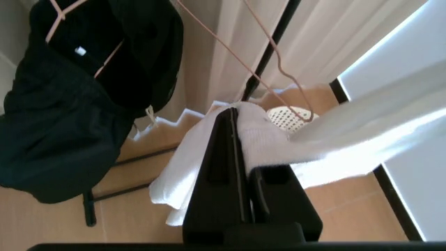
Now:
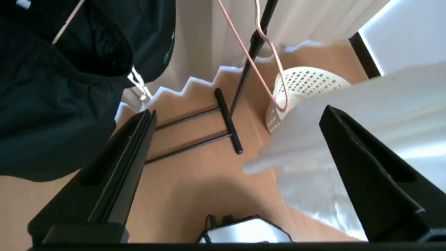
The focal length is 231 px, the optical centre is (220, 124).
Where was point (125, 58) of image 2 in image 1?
[147, 93]
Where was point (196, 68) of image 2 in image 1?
[192, 102]
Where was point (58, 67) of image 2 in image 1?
[97, 100]
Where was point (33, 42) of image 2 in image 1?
[86, 81]
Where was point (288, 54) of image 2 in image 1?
[276, 95]
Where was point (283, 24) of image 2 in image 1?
[273, 68]
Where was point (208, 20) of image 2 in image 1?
[208, 62]
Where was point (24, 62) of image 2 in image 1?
[75, 95]
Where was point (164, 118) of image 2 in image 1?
[157, 146]
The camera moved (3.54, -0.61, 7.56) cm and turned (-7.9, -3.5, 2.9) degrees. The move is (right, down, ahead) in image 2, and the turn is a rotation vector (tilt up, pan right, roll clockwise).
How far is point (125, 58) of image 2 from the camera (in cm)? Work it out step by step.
Match in image 1: (147, 93)
Lens distortion: small
Without the rotation = (147, 93) rotated by (7.9, 3.5, -2.9) degrees = (158, 64)
Shift in x = 158 - 125 = 33 px
Pixels from centre = 158 - 220 = -62 px
Depth = (focal length * move right - pixels from centre * move ahead) / shift = (231 * 3.54 - (-62) * 7.56) / 33 = (817.74 - (-468.72)) / 33 = 1286.46 / 33 = 39.0 cm
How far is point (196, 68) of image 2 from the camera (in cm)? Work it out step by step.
Match in image 1: (192, 102)
Lens distortion: small
Without the rotation = (192, 102) rotated by (7.9, 3.5, -2.9) degrees = (204, 71)
Shift in x = 204 - 196 = 8 px, too small to triangulate
Depth by eye ≈ 124.8 cm
